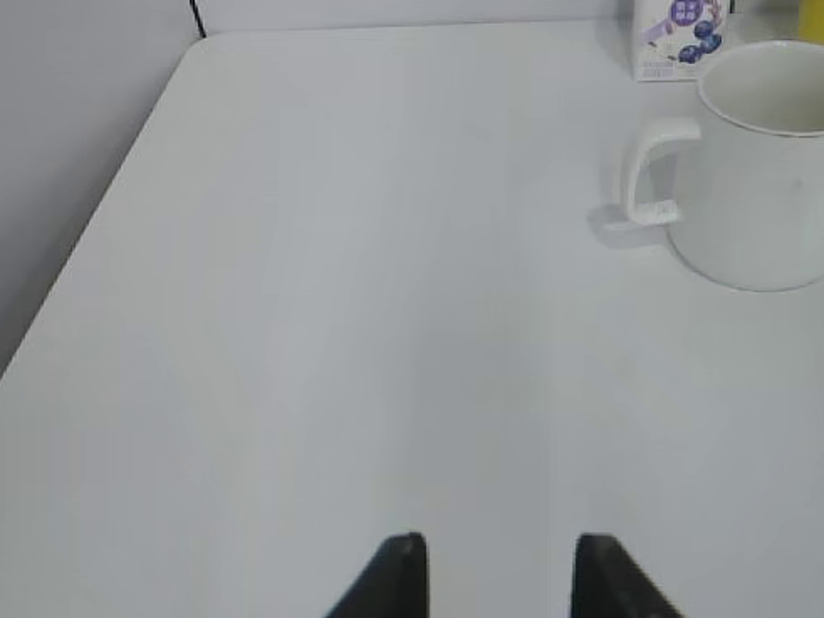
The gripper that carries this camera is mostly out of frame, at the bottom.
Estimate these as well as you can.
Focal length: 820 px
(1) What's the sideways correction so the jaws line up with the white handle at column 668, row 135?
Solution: 8.4 cm right.
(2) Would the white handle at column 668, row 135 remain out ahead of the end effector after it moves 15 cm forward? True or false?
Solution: True.
